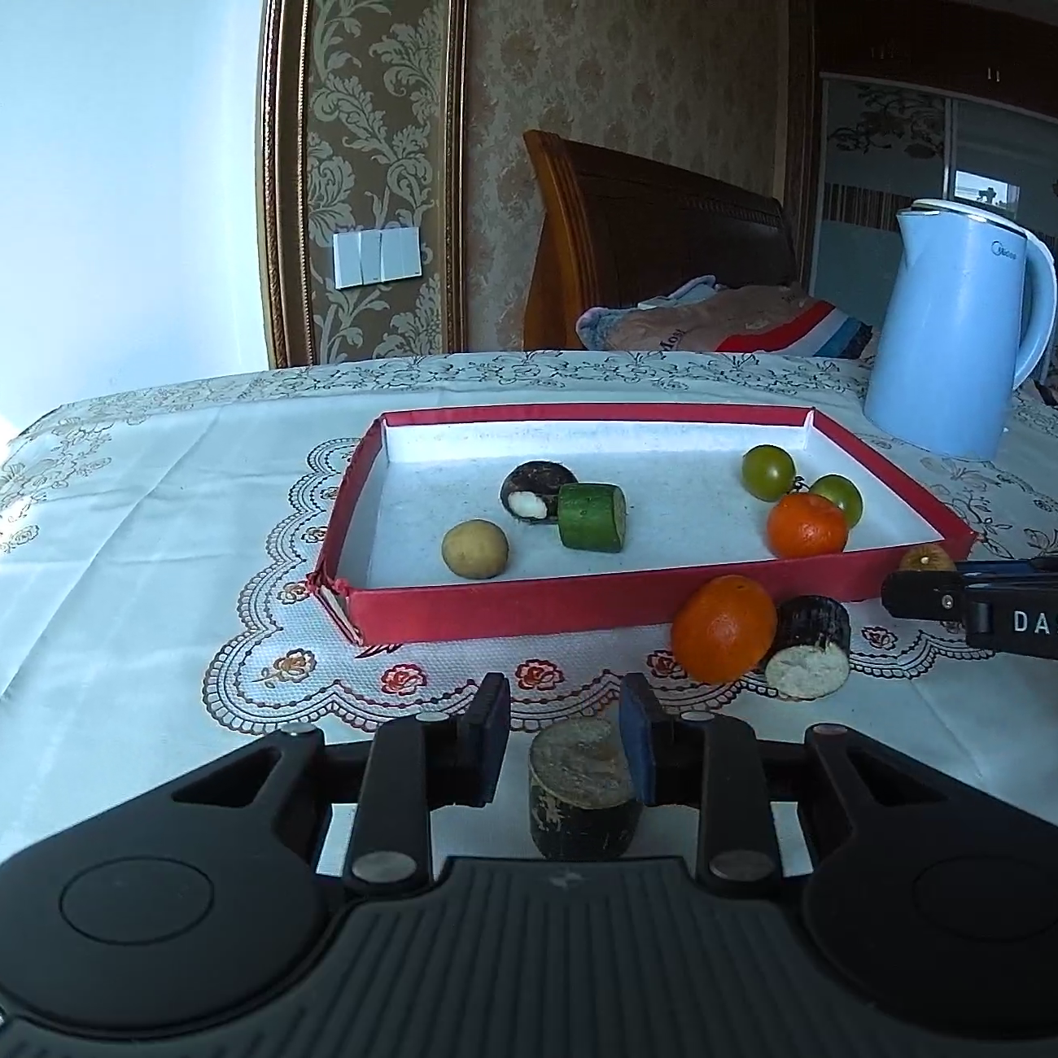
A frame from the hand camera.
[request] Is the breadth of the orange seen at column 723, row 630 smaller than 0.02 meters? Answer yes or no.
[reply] No
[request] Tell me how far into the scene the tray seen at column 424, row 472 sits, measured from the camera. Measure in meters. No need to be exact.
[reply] 0.38 meters
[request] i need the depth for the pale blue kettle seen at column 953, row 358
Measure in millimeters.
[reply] 447 millimeters
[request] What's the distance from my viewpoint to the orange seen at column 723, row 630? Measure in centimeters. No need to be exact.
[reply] 21 centimeters
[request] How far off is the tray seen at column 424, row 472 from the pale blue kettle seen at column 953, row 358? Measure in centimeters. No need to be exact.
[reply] 46 centimeters
